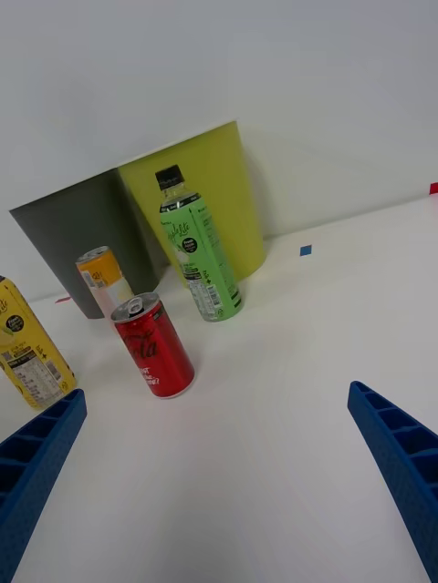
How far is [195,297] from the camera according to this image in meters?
0.485

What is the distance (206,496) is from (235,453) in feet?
0.134

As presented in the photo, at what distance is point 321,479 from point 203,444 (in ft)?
0.351

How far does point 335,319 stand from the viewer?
15.94 inches

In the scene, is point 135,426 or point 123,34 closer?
point 135,426

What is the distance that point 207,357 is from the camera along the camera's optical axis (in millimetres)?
427

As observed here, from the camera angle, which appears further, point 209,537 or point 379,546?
point 209,537

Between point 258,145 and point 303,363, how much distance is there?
1.398 ft

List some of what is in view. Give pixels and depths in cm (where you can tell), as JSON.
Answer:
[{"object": "gray bin", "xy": [82, 239], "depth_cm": 57.2}, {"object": "green black-capped bottle", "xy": [198, 254], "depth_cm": 44.6}, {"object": "light green bin", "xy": [205, 203]}, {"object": "yellow-labelled bottle", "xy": [29, 349], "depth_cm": 42.0}, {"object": "short red can", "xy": [154, 345], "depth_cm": 35.0}]

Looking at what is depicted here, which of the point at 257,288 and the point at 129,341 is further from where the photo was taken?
the point at 257,288

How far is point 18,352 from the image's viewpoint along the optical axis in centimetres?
41.5

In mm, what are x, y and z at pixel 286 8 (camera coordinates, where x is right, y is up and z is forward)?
(100, 418, 521)

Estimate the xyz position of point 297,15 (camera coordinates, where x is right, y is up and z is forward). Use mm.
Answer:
(118, 410, 524)

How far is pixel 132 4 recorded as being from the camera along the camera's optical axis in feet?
1.799

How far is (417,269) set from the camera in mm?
436

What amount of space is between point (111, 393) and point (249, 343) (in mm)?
177

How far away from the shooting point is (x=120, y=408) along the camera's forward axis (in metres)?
0.399

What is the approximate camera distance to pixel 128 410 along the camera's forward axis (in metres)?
0.391
